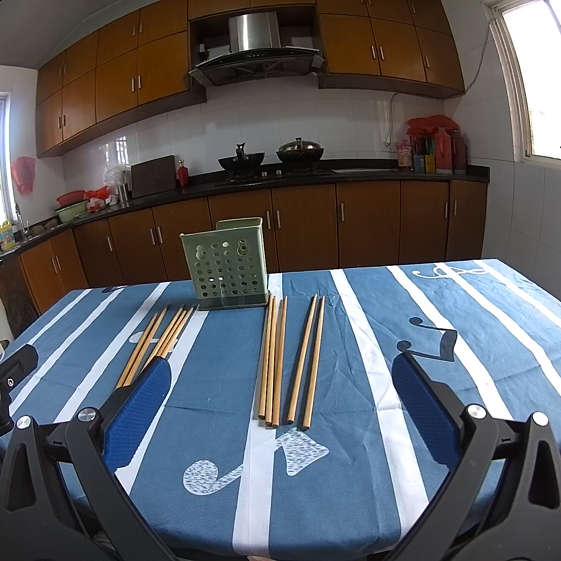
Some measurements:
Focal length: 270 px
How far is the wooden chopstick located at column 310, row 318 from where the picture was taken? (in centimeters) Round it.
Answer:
41 cm
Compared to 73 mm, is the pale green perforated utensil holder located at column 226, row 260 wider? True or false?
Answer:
True
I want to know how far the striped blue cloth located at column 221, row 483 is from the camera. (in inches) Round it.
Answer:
7 in
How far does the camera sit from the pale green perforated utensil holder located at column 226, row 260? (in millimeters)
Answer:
428 mm
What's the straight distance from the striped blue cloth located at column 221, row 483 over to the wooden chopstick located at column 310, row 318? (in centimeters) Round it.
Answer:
27 cm
